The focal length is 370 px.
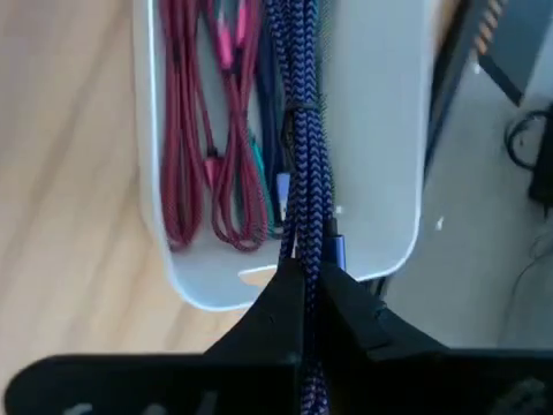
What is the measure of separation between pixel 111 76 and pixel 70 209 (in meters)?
0.074

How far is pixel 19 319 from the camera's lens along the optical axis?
192 millimetres

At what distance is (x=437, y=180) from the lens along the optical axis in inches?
67.69

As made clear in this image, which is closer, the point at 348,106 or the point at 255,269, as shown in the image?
the point at 255,269

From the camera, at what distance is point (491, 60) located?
1825 mm

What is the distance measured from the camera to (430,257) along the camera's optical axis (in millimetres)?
1761

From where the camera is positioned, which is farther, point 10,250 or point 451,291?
point 451,291

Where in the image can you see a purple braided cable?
(300,128)

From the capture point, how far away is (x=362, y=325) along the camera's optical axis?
0.067 m

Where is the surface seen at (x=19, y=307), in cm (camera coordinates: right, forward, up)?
(-13.3, 19.1, -5.2)

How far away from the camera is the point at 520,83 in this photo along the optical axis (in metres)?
1.972

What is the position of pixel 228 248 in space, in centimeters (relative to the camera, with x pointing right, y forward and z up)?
(-2.8, 22.3, -2.4)

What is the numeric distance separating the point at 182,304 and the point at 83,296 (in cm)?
5.8

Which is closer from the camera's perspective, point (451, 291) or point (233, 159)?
point (233, 159)

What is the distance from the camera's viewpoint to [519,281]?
7.174 ft

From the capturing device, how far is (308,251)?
10.0cm

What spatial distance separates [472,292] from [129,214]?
213.5 centimetres

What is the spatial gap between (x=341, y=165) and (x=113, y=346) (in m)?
0.182
